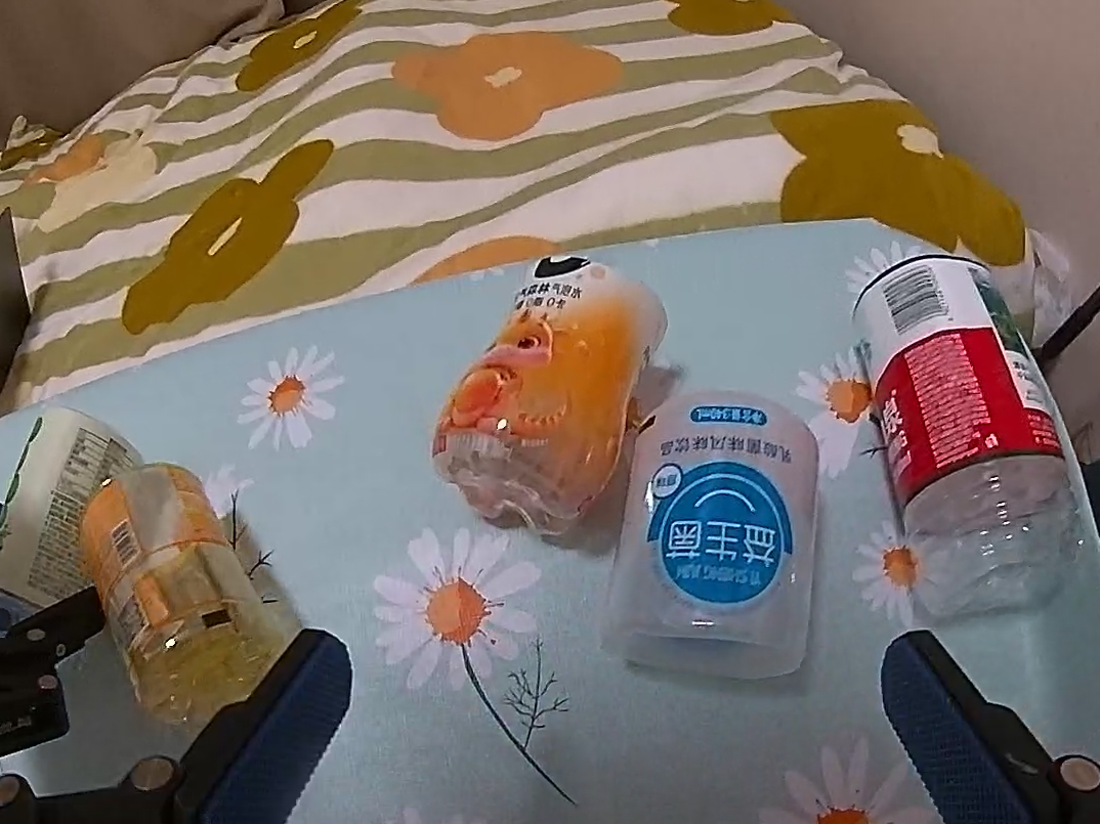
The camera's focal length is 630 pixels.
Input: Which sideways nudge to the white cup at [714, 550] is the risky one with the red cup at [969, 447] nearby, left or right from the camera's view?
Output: Right.
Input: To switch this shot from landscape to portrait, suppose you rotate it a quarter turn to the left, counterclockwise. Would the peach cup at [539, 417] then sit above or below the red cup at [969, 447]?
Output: Below.
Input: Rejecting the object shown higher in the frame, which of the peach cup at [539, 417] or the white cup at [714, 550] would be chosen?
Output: The white cup.
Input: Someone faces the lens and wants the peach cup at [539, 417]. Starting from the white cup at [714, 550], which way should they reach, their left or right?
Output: Right.
